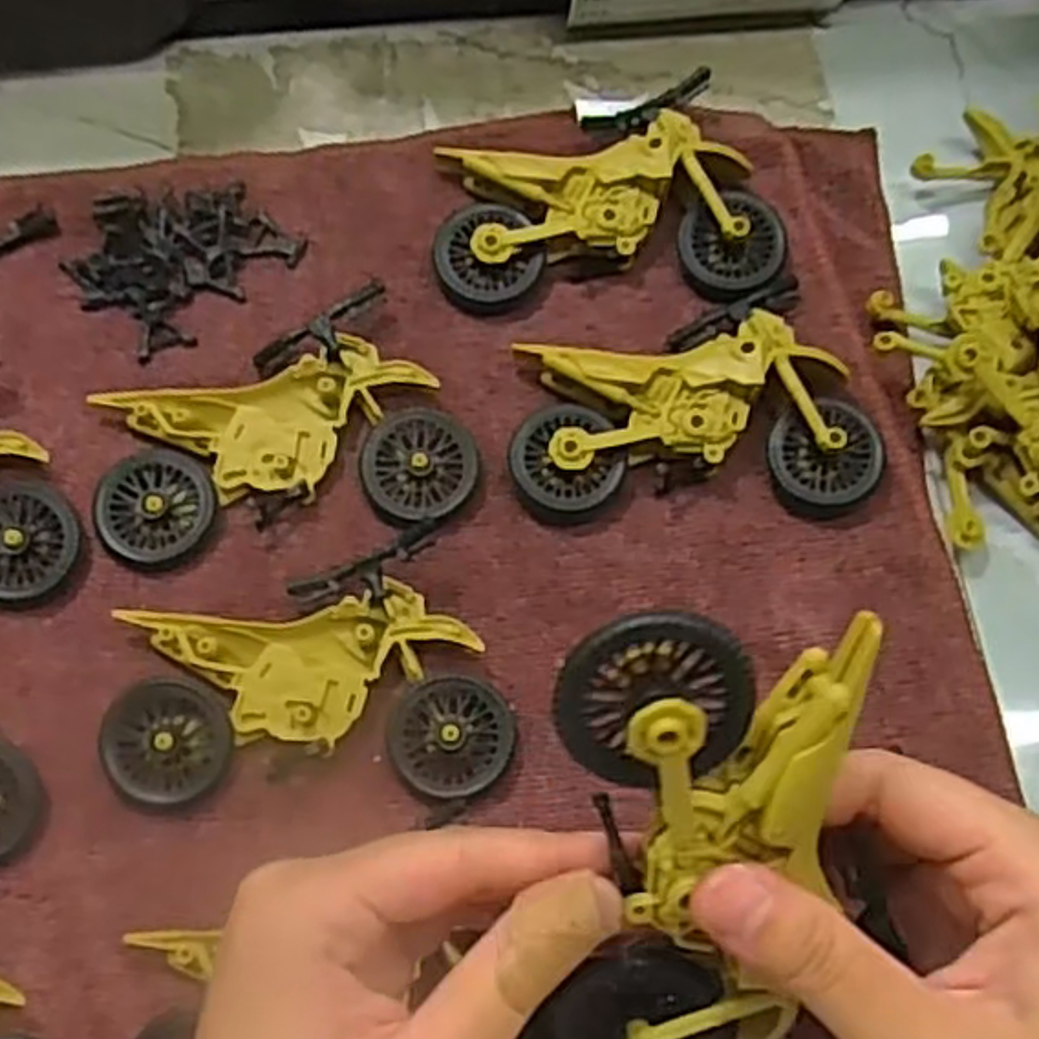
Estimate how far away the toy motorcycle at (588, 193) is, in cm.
39.1
